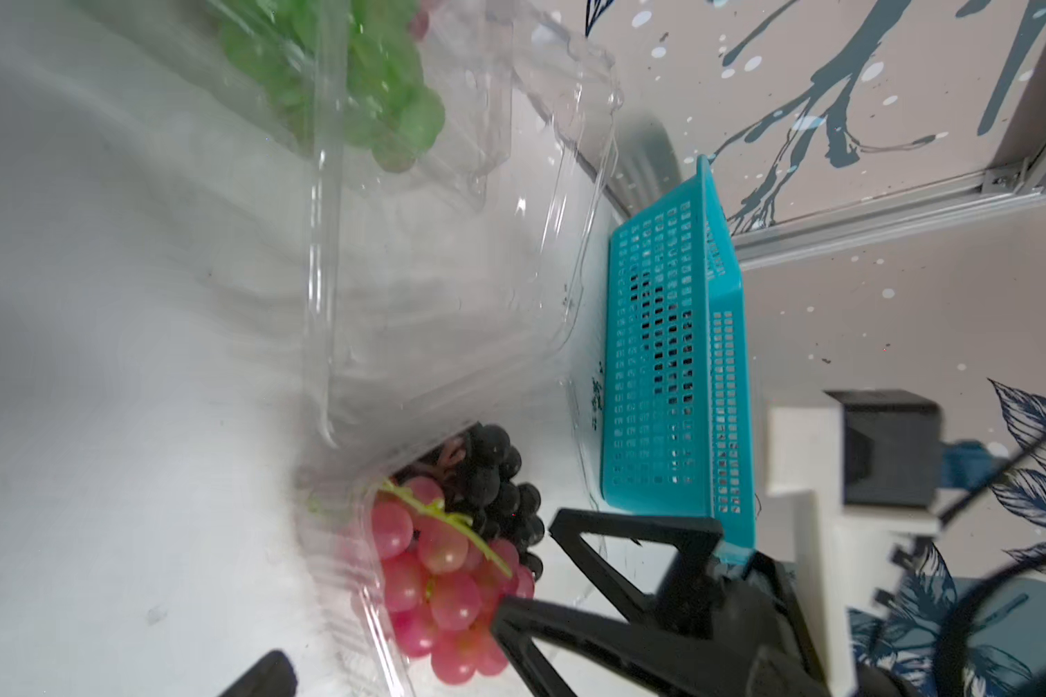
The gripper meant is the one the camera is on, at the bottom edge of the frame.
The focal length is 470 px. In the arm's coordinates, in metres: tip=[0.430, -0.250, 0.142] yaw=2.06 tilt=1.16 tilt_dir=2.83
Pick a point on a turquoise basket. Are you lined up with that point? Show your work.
Turquoise basket: pixel (675, 361)
Where the gripper would land if lowered vertically: (207, 610)
Gap right in the image ≈ 0.319 m
Gap up in the image ≈ 0.154 m
Image right, in the arm's axes = (cos(yaw), sin(yaw)) = (cos(2.06), sin(2.06)) = (-0.470, 0.883)
Image up, in the arm's axes = (-sin(yaw), cos(yaw)) = (-0.883, -0.470)
Move = gap right · image right + gap up · image up = 0.319 · (-0.470, 0.883) + 0.154 · (-0.883, -0.470) = (-0.286, 0.209) m
New position = tip + move = (0.430, -0.250) + (-0.286, 0.209) = (0.144, -0.041) m
Length of the move = √((-0.286)² + 0.209²) = 0.354 m
Lined up (within 0.02 m)? 0.354 ≥ 0.02, so no
